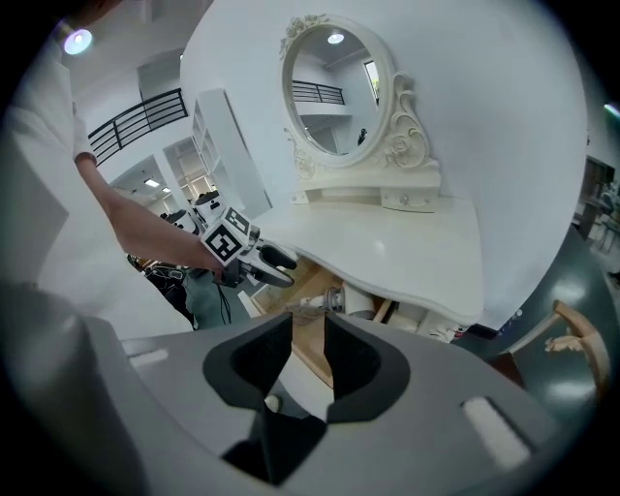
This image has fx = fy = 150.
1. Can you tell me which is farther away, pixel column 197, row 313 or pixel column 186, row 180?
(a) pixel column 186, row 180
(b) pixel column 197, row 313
(a) pixel column 186, row 180
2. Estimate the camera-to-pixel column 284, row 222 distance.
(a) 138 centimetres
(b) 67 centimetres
(b) 67 centimetres
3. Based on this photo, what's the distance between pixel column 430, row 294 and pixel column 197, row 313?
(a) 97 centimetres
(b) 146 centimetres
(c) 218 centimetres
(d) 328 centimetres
(c) 218 centimetres
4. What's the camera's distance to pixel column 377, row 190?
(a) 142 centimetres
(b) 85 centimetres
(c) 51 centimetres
(c) 51 centimetres
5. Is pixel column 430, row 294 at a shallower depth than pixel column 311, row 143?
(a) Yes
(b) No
(a) Yes
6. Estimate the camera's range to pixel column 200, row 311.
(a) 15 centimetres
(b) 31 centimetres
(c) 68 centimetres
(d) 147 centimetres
(d) 147 centimetres
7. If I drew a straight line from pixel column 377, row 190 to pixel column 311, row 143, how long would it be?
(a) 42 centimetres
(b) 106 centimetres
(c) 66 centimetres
(a) 42 centimetres
